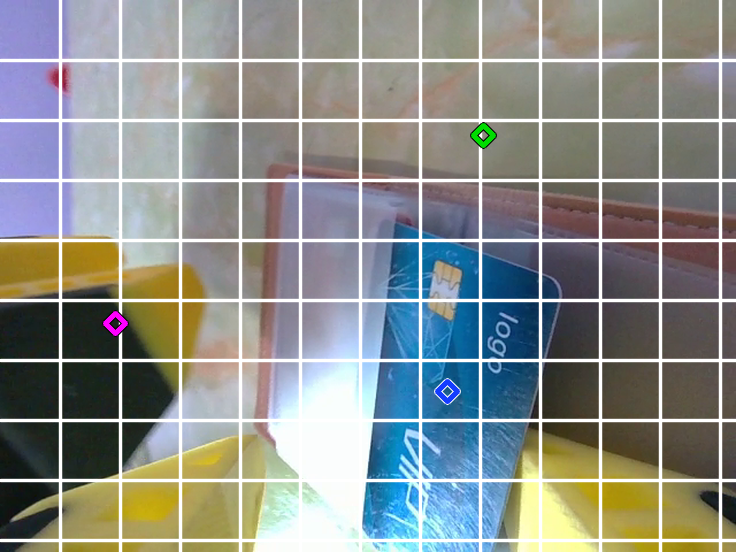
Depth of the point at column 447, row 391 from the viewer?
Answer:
9.6 centimetres
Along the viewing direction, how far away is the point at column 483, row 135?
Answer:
10.3 centimetres
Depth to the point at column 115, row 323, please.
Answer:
11.0 centimetres
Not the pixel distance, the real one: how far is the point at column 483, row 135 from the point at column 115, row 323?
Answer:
10.0 centimetres
